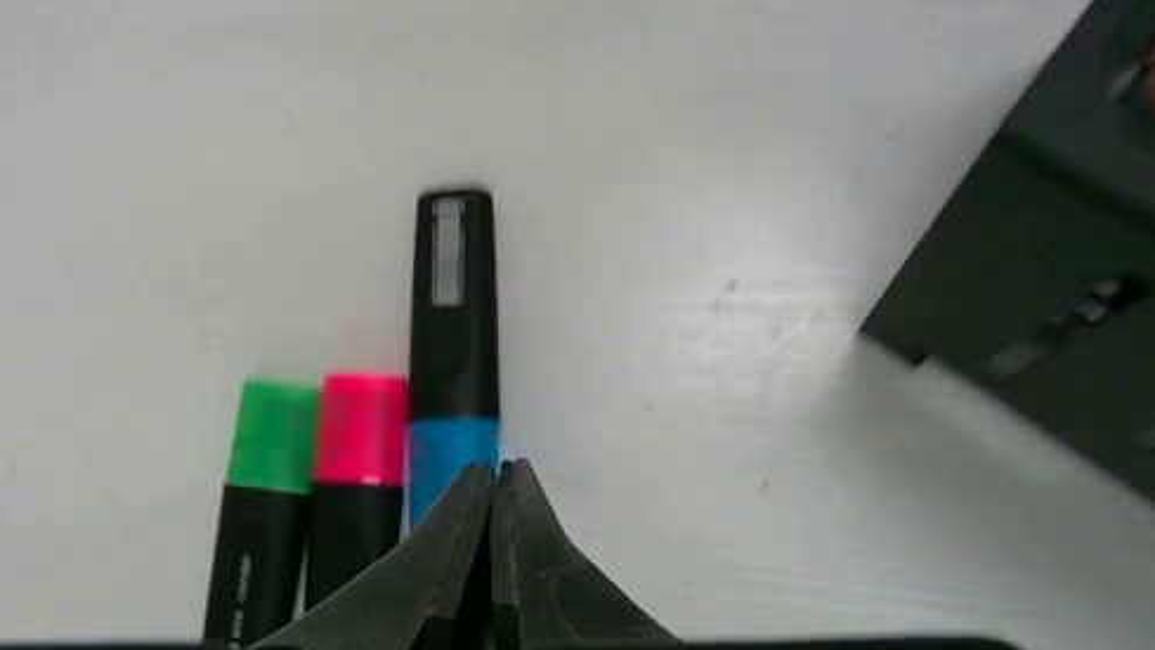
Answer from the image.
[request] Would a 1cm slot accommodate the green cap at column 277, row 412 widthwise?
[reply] nope
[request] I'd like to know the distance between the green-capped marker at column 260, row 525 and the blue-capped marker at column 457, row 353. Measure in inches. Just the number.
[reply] 3.0
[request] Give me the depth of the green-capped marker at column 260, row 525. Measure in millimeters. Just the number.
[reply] 271
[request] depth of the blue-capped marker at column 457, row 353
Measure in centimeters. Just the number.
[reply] 27.2
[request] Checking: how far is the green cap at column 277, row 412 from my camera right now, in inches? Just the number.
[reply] 11.0
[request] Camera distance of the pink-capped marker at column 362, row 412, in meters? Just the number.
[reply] 0.273
